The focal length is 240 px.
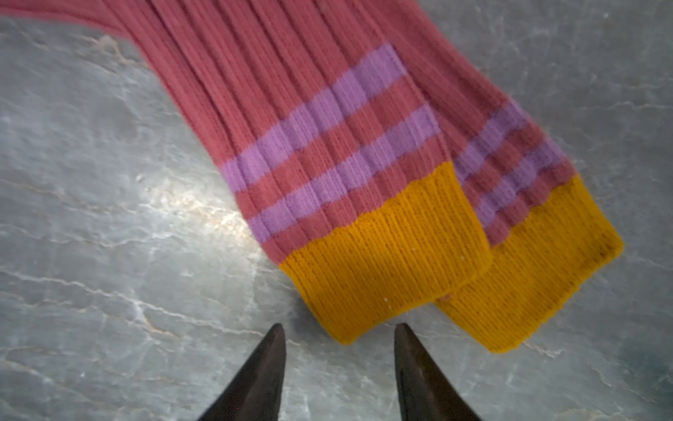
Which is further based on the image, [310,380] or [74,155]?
[310,380]

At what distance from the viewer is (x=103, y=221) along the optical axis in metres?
0.09

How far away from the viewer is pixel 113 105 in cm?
8.3

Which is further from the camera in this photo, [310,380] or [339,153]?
[310,380]

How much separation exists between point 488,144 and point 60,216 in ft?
0.53

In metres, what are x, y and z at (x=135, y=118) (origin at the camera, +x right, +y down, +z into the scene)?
(-0.073, -0.029, 0.084)

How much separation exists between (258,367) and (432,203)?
75mm

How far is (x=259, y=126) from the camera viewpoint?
79 millimetres

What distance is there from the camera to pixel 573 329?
11.7 cm

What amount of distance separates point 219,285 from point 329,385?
68mm

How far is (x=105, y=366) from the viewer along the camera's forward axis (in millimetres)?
103

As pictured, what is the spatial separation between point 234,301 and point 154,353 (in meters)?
0.04

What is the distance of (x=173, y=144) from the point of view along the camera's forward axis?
0.09m

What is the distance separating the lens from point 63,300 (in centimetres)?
9.6

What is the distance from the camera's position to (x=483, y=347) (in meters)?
0.12

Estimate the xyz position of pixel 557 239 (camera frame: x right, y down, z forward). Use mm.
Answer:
(85, 12, 91)

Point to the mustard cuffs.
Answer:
(382,255)
